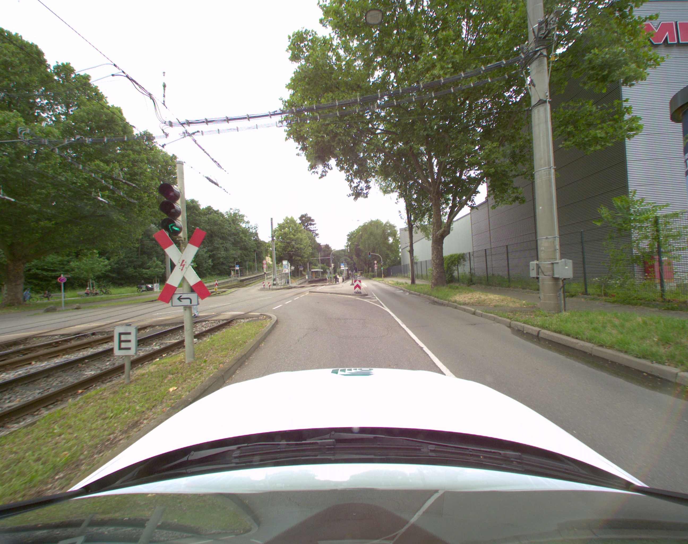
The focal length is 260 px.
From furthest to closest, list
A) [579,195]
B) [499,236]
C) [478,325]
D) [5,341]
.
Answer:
1. [499,236]
2. [579,195]
3. [5,341]
4. [478,325]

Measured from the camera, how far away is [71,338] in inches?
326

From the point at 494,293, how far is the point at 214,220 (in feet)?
217

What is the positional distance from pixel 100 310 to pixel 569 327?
2521 centimetres

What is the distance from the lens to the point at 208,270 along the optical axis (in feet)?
189

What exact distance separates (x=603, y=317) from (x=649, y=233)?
405 centimetres

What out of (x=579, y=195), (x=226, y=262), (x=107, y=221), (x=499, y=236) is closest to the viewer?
(x=579, y=195)

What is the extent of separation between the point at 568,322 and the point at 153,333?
1217 centimetres

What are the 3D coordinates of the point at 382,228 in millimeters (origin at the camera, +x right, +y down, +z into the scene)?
(9113, -11190, 70302)

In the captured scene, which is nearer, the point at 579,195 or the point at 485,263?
the point at 579,195

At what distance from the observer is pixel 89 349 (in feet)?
23.4

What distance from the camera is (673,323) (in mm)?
5032

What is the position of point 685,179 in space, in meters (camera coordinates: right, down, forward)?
(5.69, -1.52, 4.35)

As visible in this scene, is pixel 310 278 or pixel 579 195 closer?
pixel 579 195

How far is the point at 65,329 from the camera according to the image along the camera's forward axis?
10051mm

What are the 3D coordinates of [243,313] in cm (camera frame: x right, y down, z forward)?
(-455, 183, 1108)

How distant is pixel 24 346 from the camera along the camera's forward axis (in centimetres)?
827

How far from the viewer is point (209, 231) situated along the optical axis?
204ft

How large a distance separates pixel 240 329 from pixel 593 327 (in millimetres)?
8382

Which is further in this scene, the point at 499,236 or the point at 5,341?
the point at 499,236

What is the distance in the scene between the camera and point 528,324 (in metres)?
6.78

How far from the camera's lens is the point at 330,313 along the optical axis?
33.9 ft

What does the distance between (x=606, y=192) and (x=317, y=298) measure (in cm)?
1576
